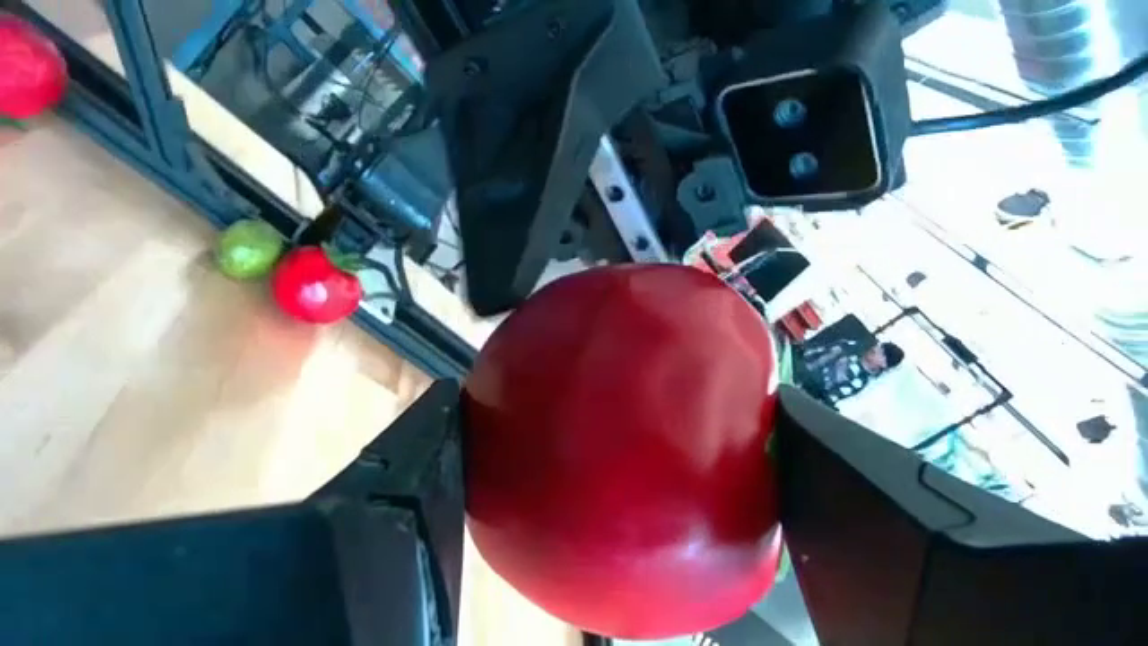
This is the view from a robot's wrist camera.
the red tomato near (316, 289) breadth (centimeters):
7
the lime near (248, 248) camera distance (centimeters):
47
